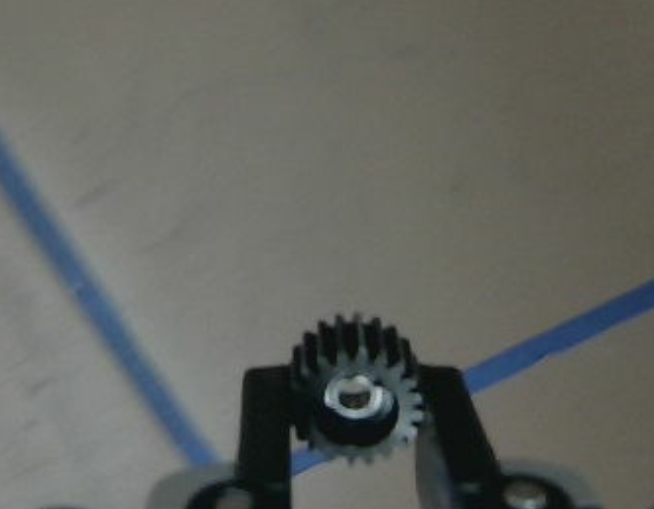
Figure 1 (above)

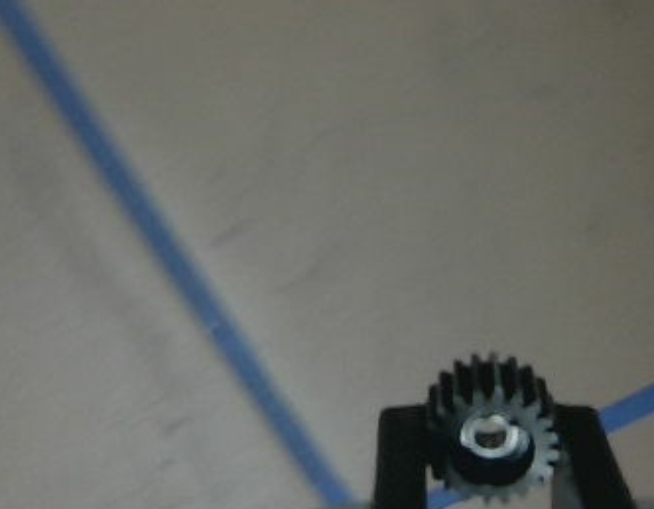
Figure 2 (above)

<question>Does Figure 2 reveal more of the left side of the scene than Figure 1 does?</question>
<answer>yes</answer>
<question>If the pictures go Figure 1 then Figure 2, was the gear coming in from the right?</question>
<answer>no</answer>
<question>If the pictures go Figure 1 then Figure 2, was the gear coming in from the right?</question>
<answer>no</answer>
